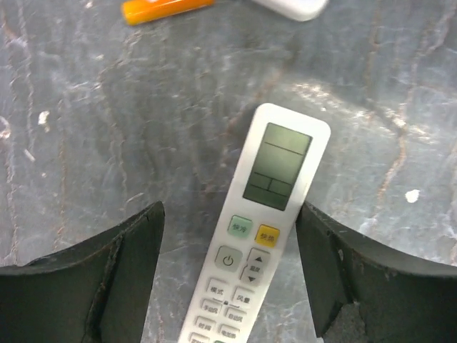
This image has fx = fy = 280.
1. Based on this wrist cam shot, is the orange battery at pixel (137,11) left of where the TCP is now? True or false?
true
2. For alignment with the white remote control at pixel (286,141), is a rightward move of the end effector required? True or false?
true
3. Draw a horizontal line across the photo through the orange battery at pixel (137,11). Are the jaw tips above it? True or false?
false
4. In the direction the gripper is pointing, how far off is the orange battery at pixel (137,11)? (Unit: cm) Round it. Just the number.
6
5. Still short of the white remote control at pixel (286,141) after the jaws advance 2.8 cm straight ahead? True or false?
false
